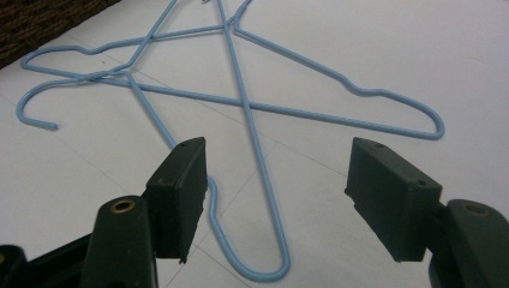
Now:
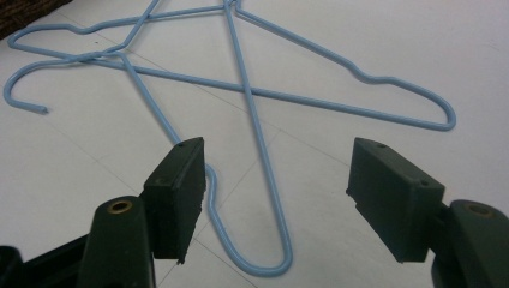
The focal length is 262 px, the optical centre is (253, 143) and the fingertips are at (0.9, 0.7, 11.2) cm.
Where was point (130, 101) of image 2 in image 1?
[135, 117]
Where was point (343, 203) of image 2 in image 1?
[339, 210]
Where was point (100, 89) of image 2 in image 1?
[106, 106]
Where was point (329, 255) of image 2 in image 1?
[325, 260]
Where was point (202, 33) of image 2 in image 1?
[202, 51]
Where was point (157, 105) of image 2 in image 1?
[161, 120]
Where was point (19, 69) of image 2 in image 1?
[31, 88]
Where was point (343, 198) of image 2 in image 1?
[338, 206]
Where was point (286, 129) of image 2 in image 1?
[283, 140]
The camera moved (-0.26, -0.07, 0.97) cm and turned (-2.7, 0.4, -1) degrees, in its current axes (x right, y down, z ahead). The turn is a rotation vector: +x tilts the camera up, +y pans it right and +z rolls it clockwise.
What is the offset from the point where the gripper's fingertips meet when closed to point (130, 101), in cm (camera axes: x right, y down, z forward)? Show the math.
Match in image 1: (135, 117)
Lens distortion: small
Without the rotation = (135, 117) rotated by (2.7, -0.4, 1) degrees = (133, 102)
Disparity in x = 133 − 130 = 3 px, too small to triangulate
Depth ≈ 20.9 cm
Right of the camera = (x − centre x) × depth / focal length = (130 − 253) × 20.9 / 262 = -9.8 cm
Down from the camera = (y − centre y) × depth / focal length = (101 − 143) × 20.9 / 262 = -3.4 cm
Offset = (right, down, depth) − fingertips = (-9.8, -3.4, 20.9) − (0.9, 0.7, 11.2) = (-10.7, -4.1, 9.7) cm
Between the fingers? no
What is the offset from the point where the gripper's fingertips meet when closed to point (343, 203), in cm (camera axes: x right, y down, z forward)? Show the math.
Match in image 1: (339, 210)
Lens distortion: small
Without the rotation = (339, 210) rotated by (2.7, -0.4, 1) degrees = (335, 198)
Disparity in x = 335 − 343 = -8 px, too small to triangulate
Depth ≈ 15.8 cm
Right of the camera = (x − centre x) × depth / focal length = (343 − 253) × 15.8 / 262 = 5.4 cm
Down from the camera = (y − centre y) × depth / focal length = (203 − 143) × 15.8 / 262 = 3.6 cm
Offset = (right, down, depth) − fingertips = (5.4, 3.6, 15.8) − (0.9, 0.7, 11.2) = (4.5, 2.9, 4.6) cm
Between the fingers? no
